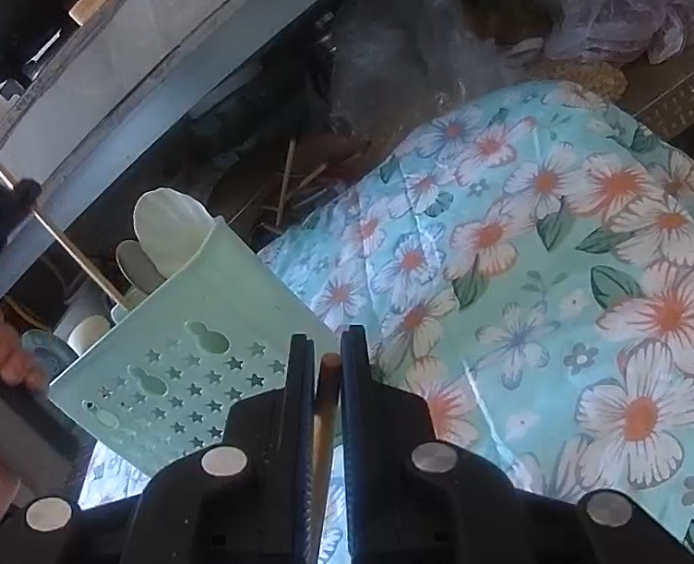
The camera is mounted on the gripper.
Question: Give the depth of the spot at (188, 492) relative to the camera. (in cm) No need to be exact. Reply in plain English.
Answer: From where the picture was taken, the spot at (188, 492) is about 7 centimetres away.

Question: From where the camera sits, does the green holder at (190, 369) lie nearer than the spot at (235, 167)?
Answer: yes

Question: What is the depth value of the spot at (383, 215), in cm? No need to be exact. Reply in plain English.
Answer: Along the camera's viewing axis, the spot at (383, 215) is 47 centimetres out.

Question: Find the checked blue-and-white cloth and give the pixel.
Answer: I don't see a checked blue-and-white cloth.

